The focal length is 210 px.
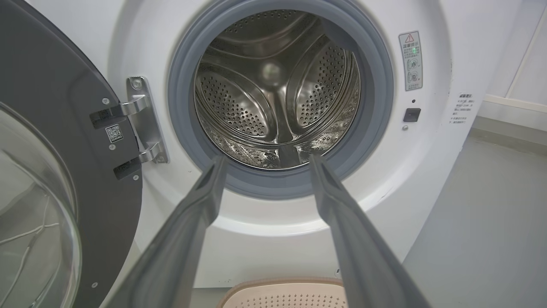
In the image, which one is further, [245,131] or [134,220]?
[245,131]

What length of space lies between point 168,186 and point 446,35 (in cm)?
48.2

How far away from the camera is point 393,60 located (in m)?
0.290

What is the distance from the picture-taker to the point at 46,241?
223 mm

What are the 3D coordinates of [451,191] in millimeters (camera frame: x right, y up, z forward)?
(753, -178, 856)

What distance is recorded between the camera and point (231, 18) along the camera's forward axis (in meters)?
0.261

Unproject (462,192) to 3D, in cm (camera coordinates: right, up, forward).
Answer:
(79.1, -18.1, 84.7)

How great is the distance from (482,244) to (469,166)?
516 millimetres

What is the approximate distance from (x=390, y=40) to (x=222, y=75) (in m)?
0.515

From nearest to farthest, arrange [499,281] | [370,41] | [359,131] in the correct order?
[370,41] → [359,131] → [499,281]

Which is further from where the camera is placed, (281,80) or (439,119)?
(281,80)

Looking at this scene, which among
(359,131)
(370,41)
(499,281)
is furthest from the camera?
(499,281)

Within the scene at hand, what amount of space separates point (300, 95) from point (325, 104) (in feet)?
0.318

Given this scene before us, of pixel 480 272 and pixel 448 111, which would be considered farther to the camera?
pixel 480 272

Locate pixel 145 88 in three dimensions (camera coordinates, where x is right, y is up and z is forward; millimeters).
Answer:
(-179, 86, 299)

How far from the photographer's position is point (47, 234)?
22.3 cm

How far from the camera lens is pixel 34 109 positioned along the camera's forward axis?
0.639 ft

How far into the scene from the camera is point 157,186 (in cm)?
37.0

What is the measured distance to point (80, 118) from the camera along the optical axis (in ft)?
0.753

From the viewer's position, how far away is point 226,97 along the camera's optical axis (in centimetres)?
71.1

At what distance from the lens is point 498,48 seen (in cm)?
26.5

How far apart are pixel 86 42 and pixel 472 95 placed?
0.528 m

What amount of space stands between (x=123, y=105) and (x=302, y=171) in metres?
0.329
